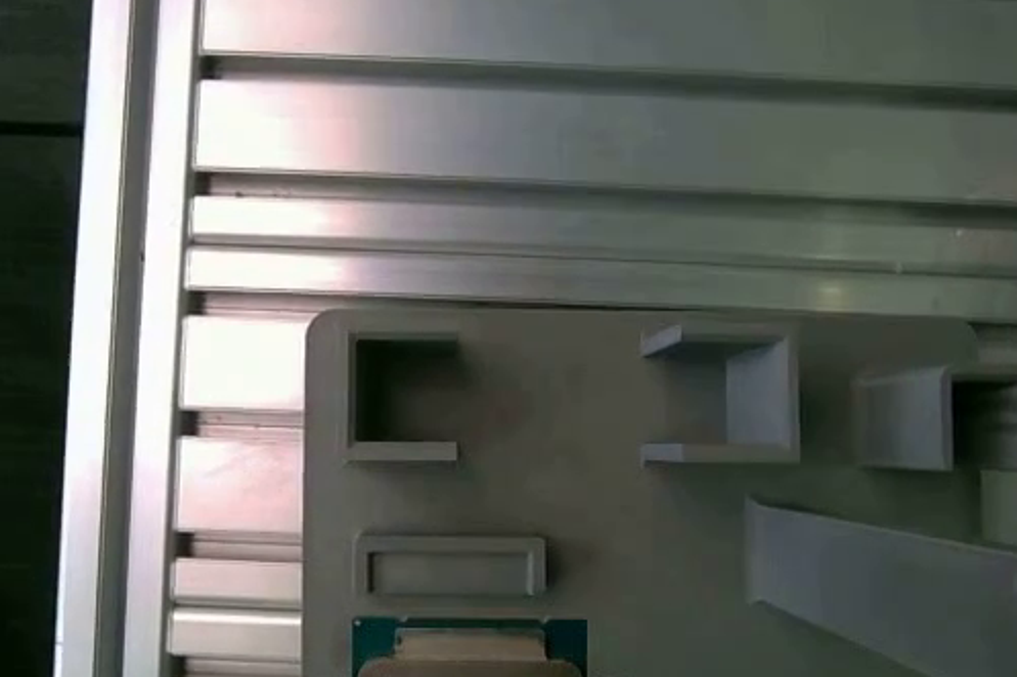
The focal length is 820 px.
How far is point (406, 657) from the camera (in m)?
0.153
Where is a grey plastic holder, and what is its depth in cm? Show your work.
Position in the image: (970, 416)
Opposite edges: (951, 365), (951, 467)
Span in the image = 467 - 365 = 102 px
Real span ≈ 2.8 cm
Depth = focal length · real span / span in the image = 820 · 2.8 / 102 = 22.5 cm
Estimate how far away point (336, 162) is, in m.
0.271
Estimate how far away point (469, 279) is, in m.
0.269
